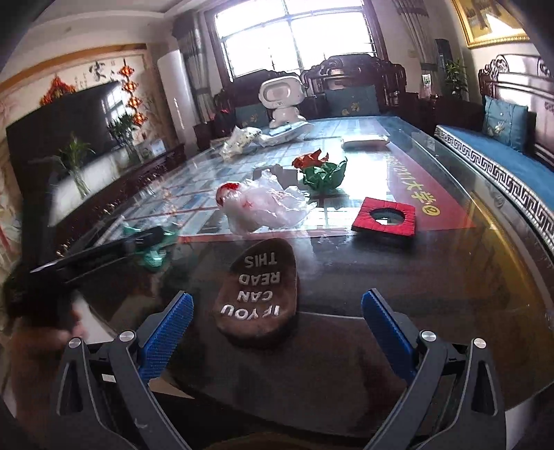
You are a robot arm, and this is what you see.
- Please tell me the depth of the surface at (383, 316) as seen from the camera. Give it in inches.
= 3.2
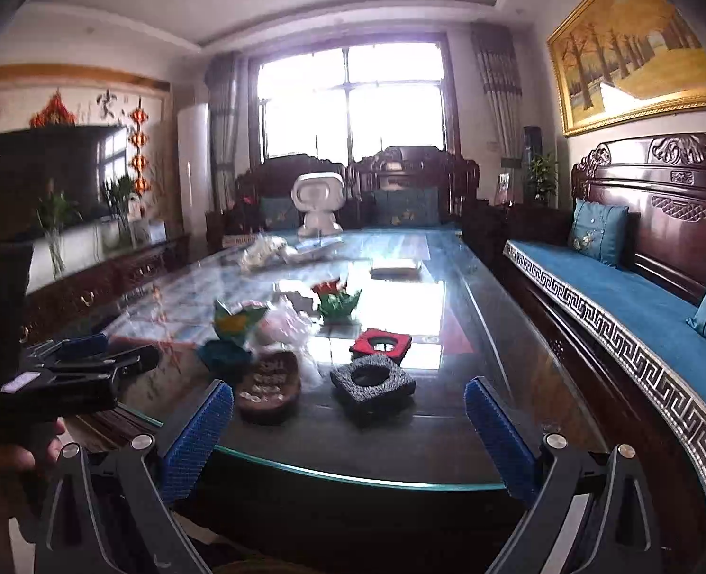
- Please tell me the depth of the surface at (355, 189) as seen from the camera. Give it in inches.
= 95.4
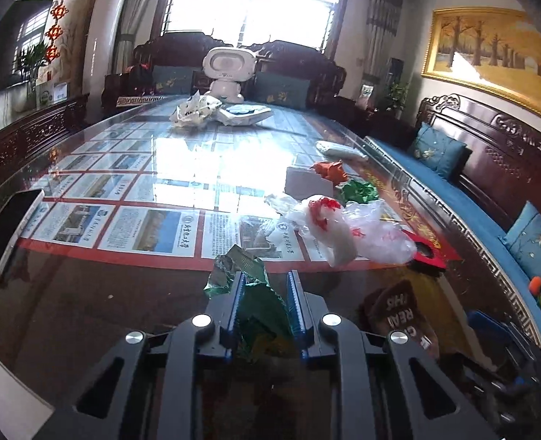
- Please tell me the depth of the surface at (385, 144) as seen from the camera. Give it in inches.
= 56.1
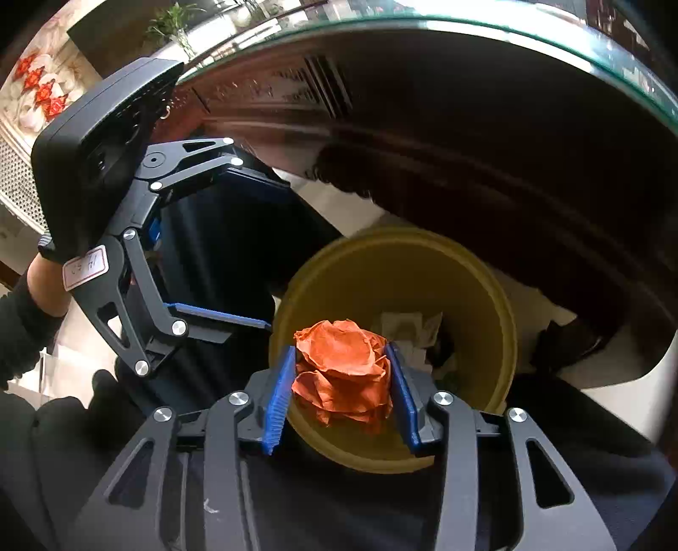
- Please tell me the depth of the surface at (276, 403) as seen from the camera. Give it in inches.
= 3.3
